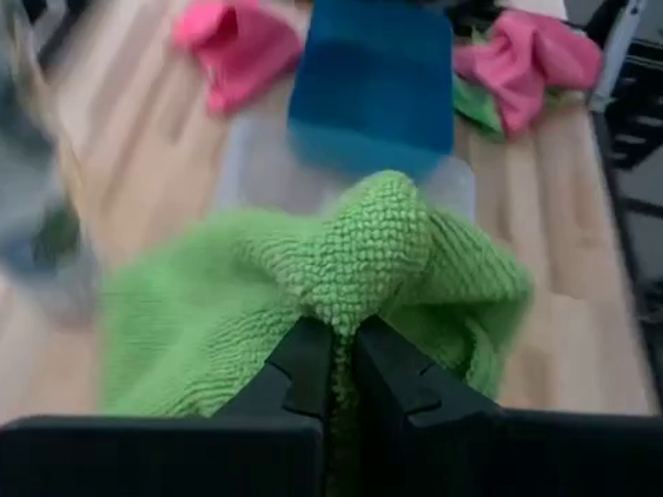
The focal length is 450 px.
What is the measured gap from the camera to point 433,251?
11.1 cm

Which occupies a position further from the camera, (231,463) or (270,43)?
(270,43)

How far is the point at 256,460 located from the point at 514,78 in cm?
64.1

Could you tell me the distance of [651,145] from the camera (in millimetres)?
820

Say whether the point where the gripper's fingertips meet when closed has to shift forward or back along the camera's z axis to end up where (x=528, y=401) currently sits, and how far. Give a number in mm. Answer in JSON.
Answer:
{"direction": "forward", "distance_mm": 332}

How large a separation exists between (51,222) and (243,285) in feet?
0.72

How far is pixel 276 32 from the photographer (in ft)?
1.91

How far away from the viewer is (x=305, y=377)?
0.07m

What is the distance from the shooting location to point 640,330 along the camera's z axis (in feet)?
1.65

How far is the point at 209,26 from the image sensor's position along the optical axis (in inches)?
21.57

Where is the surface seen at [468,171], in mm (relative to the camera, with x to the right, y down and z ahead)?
(167, -94, 563)

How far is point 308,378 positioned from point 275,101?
54.8cm

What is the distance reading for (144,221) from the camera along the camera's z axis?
0.45 m

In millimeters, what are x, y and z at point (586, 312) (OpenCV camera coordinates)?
(274, 70, 502)

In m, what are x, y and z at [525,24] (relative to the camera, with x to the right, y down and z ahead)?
(0.252, -0.293, 0.602)

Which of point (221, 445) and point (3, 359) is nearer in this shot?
point (221, 445)

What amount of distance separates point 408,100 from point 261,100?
7.17 inches

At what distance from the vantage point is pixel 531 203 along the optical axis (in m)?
0.56

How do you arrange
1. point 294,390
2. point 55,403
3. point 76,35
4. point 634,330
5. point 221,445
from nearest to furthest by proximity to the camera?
point 221,445, point 294,390, point 55,403, point 634,330, point 76,35

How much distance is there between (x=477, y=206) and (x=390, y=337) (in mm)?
493

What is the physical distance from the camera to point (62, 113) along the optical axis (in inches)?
19.59

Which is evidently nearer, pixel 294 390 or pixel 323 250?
pixel 294 390

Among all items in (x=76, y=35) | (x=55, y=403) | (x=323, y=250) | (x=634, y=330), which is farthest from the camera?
(x=76, y=35)

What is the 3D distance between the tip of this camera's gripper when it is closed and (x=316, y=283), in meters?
0.02

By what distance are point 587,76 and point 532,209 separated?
0.769ft

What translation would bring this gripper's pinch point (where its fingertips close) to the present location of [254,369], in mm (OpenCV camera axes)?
(-20, 8, -7)

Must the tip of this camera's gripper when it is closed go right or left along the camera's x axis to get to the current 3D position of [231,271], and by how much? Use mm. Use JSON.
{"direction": "left", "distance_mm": 32}
